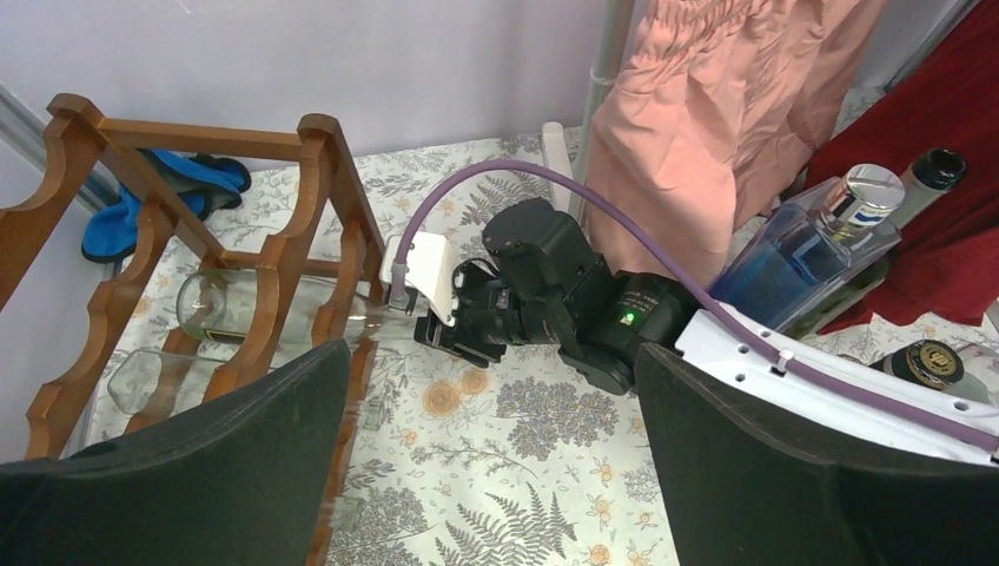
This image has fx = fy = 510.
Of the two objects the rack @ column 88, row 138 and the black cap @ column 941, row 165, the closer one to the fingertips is the black cap.
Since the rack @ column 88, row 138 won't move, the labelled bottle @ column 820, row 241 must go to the left in the image to meet it.
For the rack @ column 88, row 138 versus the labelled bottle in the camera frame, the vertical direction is up.
